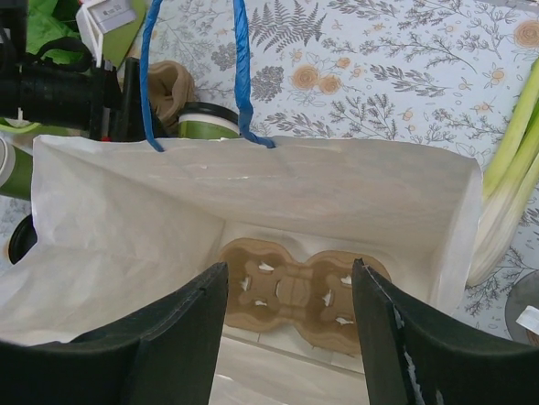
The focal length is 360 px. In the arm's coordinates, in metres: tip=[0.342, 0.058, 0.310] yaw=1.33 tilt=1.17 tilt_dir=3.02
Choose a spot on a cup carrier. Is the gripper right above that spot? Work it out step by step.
Cup carrier: at (297, 293)
Going straight down, the gripper lands at: (364, 307)
Offset right in the image: about -0.071 m
Offset up in the image: about 0.015 m
Image right, in the arm's axes = (cos(yaw), sin(yaw)) = (cos(1.33), sin(1.33)) = (0.238, 0.971)
Image up, in the arm's axes = (-sin(yaw), cos(yaw)) = (-0.971, 0.238)
Move = offset right * image right + offset up * image up = -0.071 * (0.238, 0.971) + 0.015 * (-0.971, 0.238) = (-0.031, -0.065) m
Goal = tip + move = (0.342, 0.058) + (-0.031, -0.065) = (0.311, -0.007) m
Length of the move = sqrt((-0.031)^2 + (-0.065)^2) = 0.072 m
Lined up (within 0.02 m)? 0.072 >= 0.02, so no
